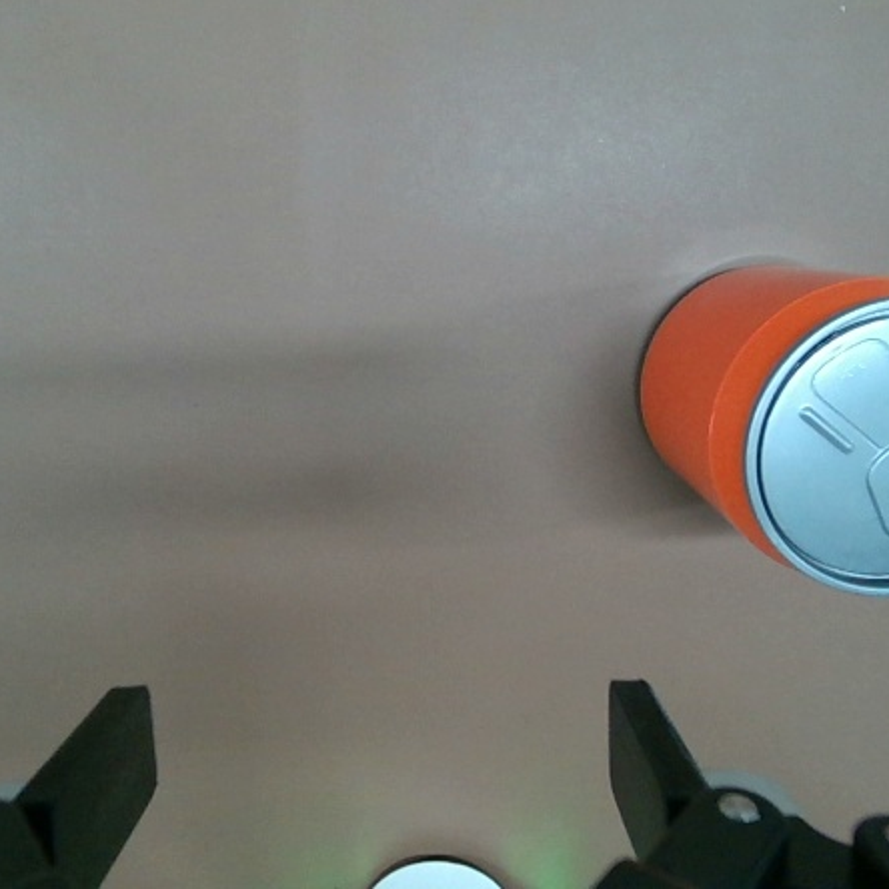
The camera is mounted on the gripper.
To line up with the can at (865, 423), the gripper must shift right.
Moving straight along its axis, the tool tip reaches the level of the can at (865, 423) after twenty-five centimetres.
